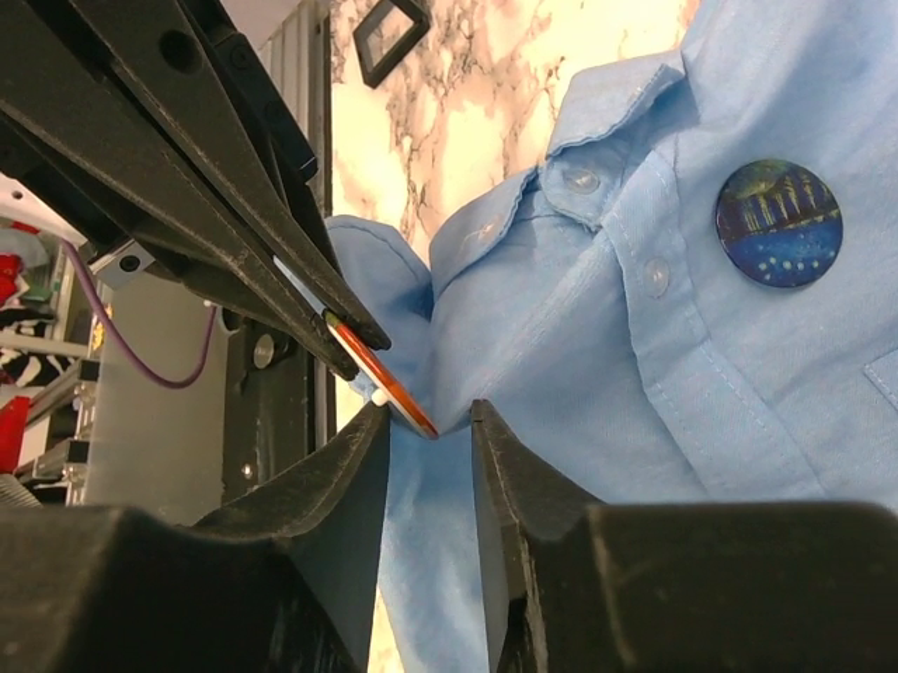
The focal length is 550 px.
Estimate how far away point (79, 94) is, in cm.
11.6
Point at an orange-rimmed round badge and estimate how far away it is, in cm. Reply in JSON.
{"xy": [366, 361], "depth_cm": 13.0}
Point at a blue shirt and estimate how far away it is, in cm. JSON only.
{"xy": [581, 300], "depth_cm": 20.1}
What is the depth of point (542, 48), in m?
0.333
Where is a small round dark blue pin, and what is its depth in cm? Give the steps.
Pixel: (778, 211)
Edge pixels: (779, 160), (779, 286)
Apparent size = 286 − 160 = 126 px
Actual size ≈ 5.1 cm
Depth = focal length × actual size / apparent size = 550 × 5.1 / 126 = 22.3 cm
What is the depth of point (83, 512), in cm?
3.5
